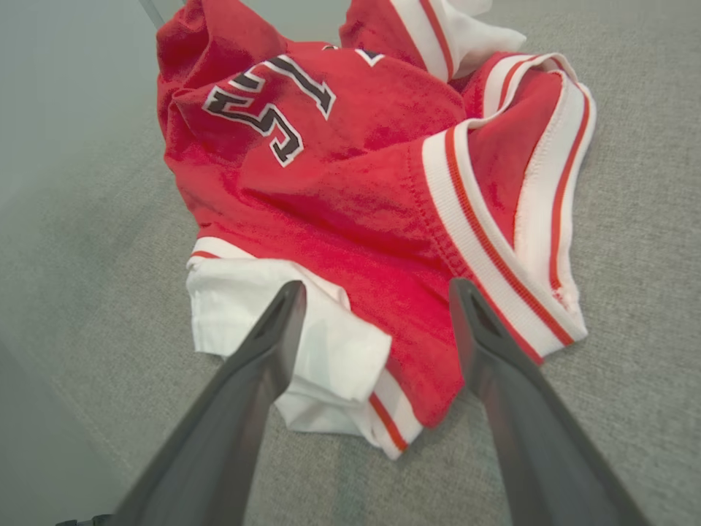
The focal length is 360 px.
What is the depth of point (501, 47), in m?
0.189
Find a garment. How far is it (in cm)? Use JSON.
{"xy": [375, 154], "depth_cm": 14.8}
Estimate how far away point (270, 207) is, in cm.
19.0
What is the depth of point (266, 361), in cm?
8.2
